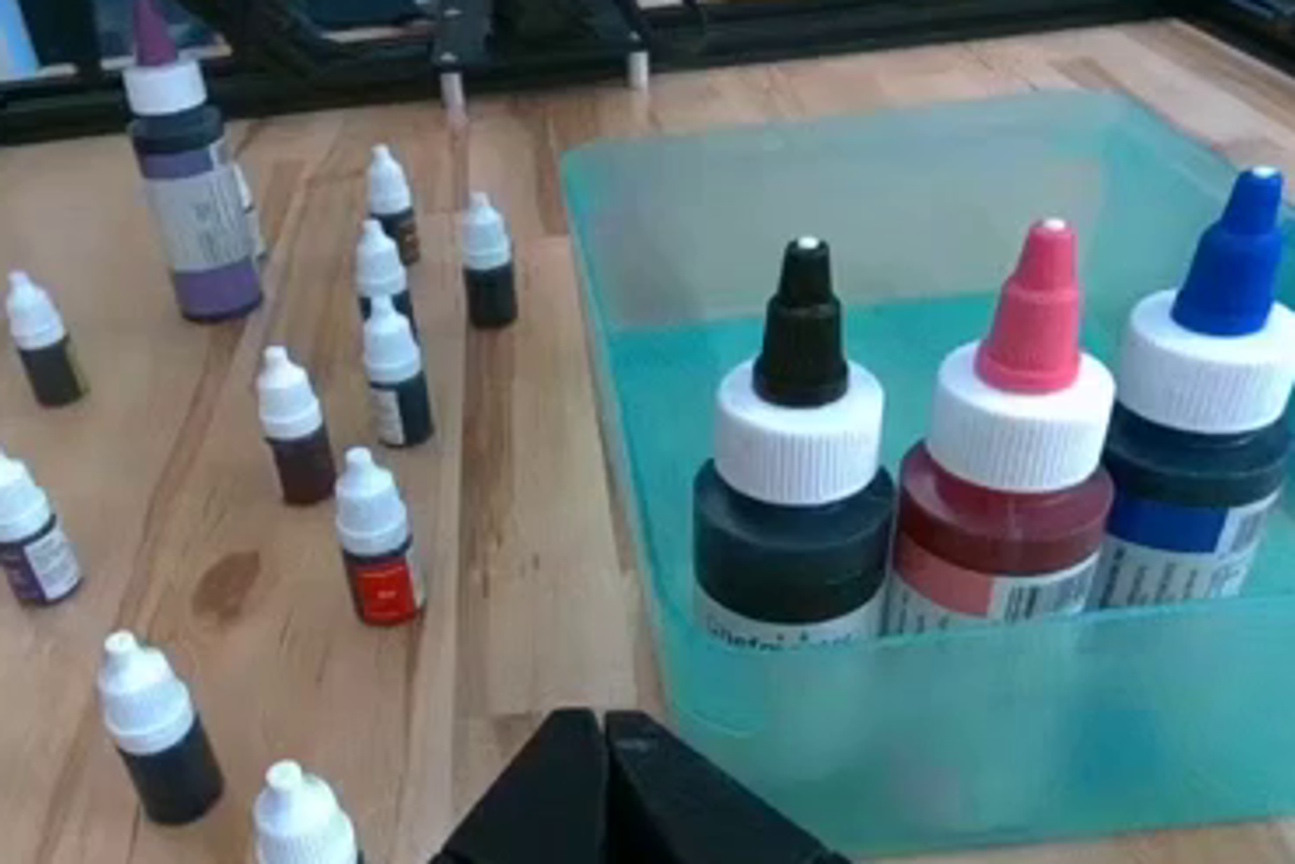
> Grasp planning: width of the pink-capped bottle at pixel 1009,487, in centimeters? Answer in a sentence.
Side to side, the width of the pink-capped bottle at pixel 1009,487 is about 2.6 centimeters.
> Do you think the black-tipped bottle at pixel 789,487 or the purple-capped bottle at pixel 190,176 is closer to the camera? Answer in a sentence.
Of the black-tipped bottle at pixel 789,487 and the purple-capped bottle at pixel 190,176, the lower depth value goes to the black-tipped bottle.
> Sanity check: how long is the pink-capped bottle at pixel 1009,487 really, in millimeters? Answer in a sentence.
The estimated length of the pink-capped bottle at pixel 1009,487 is 65 millimeters.
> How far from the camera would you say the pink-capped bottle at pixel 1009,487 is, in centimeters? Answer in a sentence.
Looking through the camera, the pink-capped bottle at pixel 1009,487 is about 18.1 centimeters away.
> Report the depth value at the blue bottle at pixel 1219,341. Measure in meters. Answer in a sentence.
Looking through the camera, the blue bottle at pixel 1219,341 is about 0.188 meters away.
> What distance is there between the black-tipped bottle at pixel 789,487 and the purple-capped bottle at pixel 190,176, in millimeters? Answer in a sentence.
Going straight from the black-tipped bottle at pixel 789,487 to the purple-capped bottle at pixel 190,176 covers 310 millimeters.
